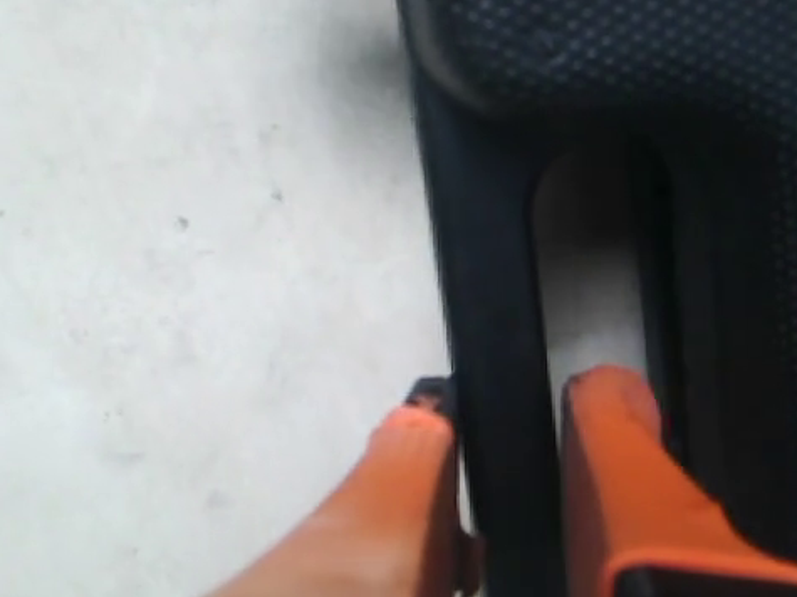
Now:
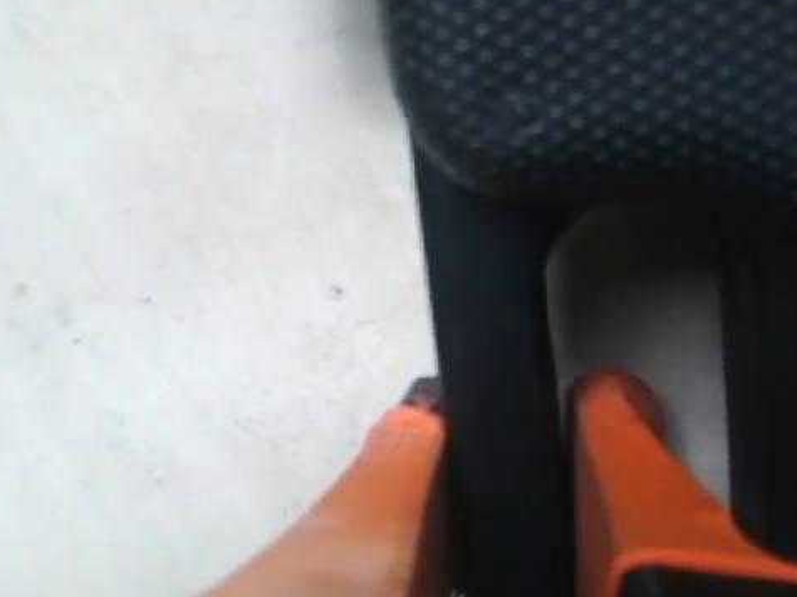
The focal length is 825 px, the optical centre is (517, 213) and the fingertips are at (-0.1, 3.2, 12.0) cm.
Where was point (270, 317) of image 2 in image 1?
[117, 241]
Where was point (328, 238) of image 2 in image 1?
[180, 175]
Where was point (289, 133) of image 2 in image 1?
[158, 77]
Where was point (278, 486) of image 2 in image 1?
[104, 394]
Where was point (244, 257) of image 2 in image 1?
[99, 184]
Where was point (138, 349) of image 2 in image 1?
out of view
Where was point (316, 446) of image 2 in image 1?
[146, 360]
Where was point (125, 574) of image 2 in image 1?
out of view
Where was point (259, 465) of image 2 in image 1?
[88, 373]
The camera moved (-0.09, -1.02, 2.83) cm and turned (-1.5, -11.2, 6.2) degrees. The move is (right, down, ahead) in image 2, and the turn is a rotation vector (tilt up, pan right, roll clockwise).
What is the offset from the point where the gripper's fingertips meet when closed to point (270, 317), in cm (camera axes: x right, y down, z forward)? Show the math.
In image 1: (117, 241)
Lens distortion: small
With the camera's turn undone = (117, 241) rotated by (1.5, 11.2, -6.2) degrees = (305, 250)
Shift in y = 250 − 317 = -67 px
Pixels from centre = 250 − 213 = 37 px
Depth = (focal length × move down − pixels from centre × move ahead) ÷ shift = (825 × (-1.02) − 37 × 2.83) ÷ (-67) = (-841.5 − 104.71) ÷ (-67) = -946.21 ÷ (-67) = 14.1 cm
Right of the camera = (x − centre x) × depth ÷ focal length = (270 − 517) × 14.1 ÷ 825 = -4.2 cm
Down from the camera = (y − centre y) × depth ÷ focal length = (317 − 213) × 14.1 ÷ 825 = 1.8 cm
From the fingertips = (right, down, depth) − fingertips = (-4.2, 1.8, 14.1) − (-0.1, 3.2, 12.0) = (-4.1, -1.4, 2.1) cm
Between the fingers? no
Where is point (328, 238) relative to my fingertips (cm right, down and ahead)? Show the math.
In image 1: (180, 175)
Lens distortion: small
With the camera's turn undone = (180, 175) rotated by (1.5, 11.2, -6.2) degrees = (353, 182)
Shift in y = 182 − 238 = -56 px
Pixels from centre = 182 − 213 = -31 px
Depth = (focal length × move down − pixels from centre × move ahead) ÷ shift = (825 × (-1.02) − (-31) × 2.83) ÷ (-56) = (-841.5 − (-87.73)) ÷ (-56) = -753.77 ÷ (-56) = 13.5 cm
Right of the camera = (x − centre x) × depth ÷ focal length = (328 − 517) × 13.5 ÷ 825 = -3.1 cm
Down from the camera = (y − centre y) × depth ÷ focal length = (238 − 213) × 13.5 ÷ 825 = 0.4 cm
From the fingertips = (right, down, depth) − fingertips = (-3.1, 0.4, 13.5) − (-0.1, 3.2, 12.0) = (-3.0, -2.8, 1.5) cm
Between the fingers? no
